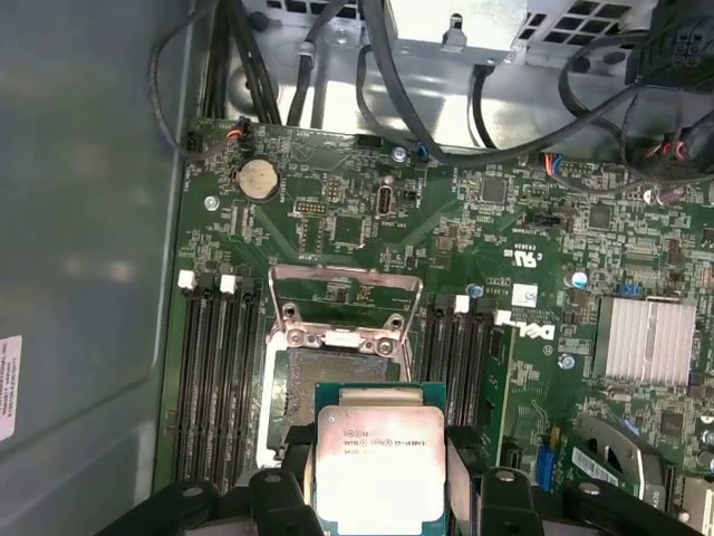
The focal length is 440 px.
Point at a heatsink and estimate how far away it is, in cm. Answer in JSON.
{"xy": [645, 337], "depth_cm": 22.6}
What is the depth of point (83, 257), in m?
0.16
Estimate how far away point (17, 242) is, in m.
0.12
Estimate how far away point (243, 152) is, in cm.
23.4
